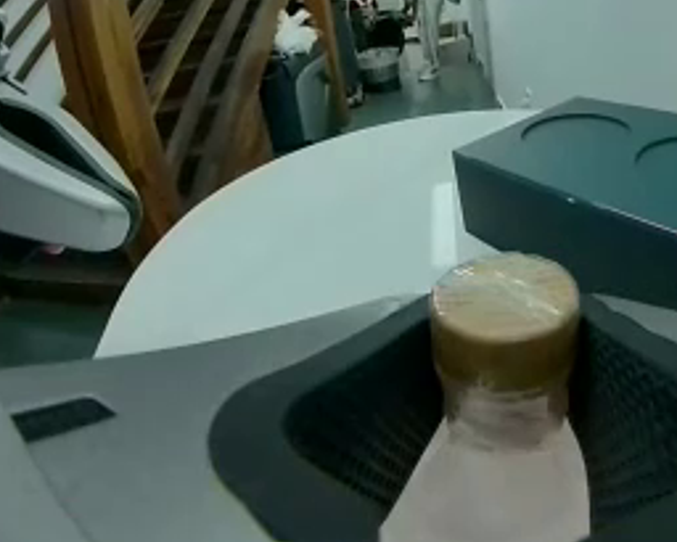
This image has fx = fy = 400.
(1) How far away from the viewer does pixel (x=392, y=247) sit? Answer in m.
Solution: Maybe 0.334 m.
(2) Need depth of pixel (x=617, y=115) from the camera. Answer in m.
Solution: 0.234 m or so.
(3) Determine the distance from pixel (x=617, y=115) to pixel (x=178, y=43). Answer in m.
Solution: About 1.577 m, straight-line.
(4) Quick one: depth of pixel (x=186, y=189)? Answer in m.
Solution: 1.654 m or so.
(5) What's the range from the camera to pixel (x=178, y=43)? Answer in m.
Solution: It's about 1.388 m away.
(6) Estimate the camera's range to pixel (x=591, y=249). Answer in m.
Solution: That's 0.190 m.
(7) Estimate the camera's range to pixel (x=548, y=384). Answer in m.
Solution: I'd say 0.089 m.
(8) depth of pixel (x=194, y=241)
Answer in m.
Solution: I'd say 0.420 m.
